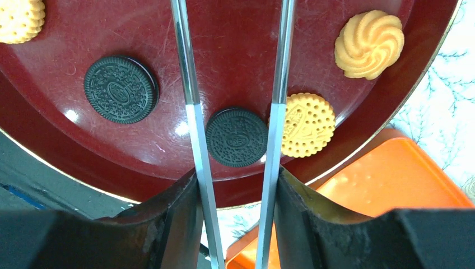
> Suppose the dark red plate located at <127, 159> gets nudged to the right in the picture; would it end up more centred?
yes
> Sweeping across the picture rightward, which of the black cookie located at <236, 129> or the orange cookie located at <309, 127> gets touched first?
the black cookie
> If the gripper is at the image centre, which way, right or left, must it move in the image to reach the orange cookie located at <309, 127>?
right
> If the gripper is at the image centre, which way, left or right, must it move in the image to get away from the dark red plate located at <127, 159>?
right
